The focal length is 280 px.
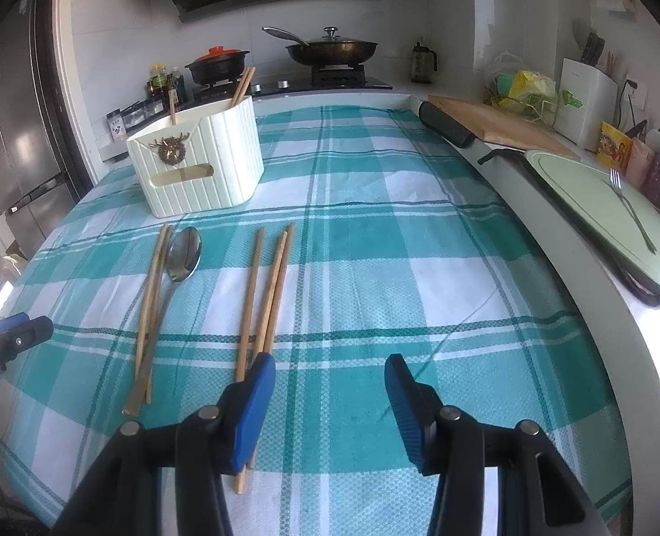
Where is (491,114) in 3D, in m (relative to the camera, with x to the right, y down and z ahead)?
(0.318, -0.309, 0.424)

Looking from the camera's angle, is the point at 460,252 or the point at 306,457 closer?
the point at 306,457

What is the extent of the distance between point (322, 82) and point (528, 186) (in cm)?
80.5

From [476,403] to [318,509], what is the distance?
0.118 meters

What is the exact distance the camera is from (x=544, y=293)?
204 millimetres

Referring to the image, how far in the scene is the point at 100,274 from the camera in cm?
26.5

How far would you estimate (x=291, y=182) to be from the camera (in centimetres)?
36.7

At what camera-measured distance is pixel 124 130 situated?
699 mm

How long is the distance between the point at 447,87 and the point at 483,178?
745mm

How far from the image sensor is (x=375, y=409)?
6.08 inches

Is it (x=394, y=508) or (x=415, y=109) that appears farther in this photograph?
(x=415, y=109)

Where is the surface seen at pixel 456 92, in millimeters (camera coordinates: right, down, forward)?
(442, -627, 766)

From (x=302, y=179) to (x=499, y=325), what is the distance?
11.85 inches

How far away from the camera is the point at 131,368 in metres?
0.175

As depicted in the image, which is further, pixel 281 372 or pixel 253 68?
pixel 253 68

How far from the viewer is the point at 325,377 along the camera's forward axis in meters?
0.173

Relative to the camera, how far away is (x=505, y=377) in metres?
0.157
